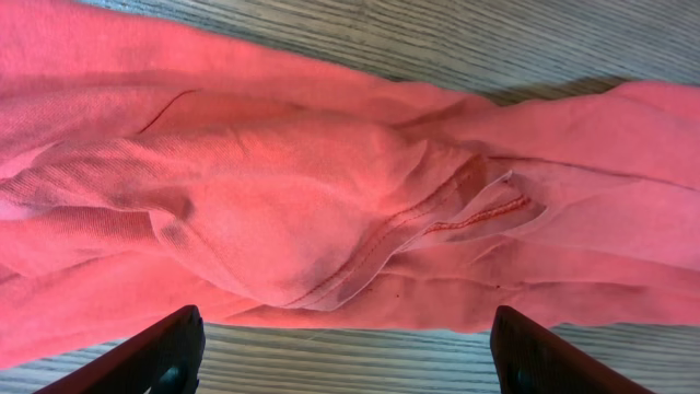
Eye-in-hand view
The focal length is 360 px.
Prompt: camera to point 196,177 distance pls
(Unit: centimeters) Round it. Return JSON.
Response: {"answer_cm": 15}

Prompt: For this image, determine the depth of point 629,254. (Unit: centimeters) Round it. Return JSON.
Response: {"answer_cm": 22}

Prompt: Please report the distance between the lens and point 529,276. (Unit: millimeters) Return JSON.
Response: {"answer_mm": 223}

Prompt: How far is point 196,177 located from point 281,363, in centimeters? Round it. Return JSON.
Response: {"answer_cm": 14}

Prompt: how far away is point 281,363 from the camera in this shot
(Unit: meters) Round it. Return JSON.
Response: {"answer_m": 0.22}

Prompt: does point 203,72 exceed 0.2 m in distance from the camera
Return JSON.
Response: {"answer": false}

